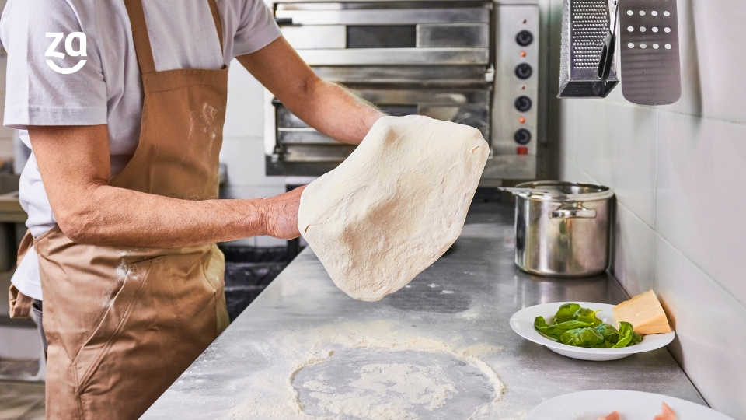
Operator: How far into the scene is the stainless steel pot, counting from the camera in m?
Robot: Around 2.05m.
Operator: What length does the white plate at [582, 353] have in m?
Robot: Around 0.27m.
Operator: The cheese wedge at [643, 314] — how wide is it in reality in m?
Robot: Around 0.10m.
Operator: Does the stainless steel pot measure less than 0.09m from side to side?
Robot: No.
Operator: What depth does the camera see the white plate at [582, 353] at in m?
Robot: Around 1.61m.
